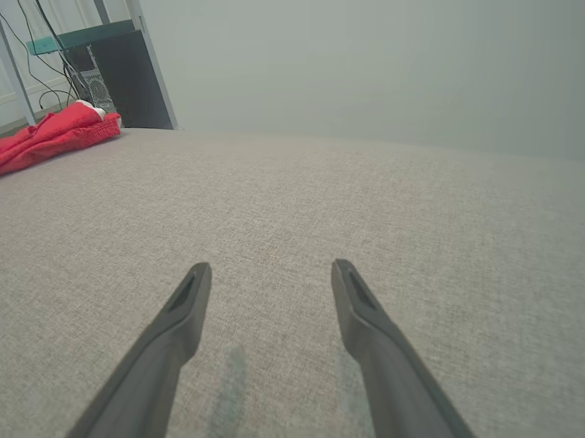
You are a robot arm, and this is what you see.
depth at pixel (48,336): 0.146 m.
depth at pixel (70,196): 0.276 m.
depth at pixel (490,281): 0.148 m.
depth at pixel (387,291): 0.147 m.
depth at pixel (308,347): 0.128 m.
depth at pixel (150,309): 0.152 m.
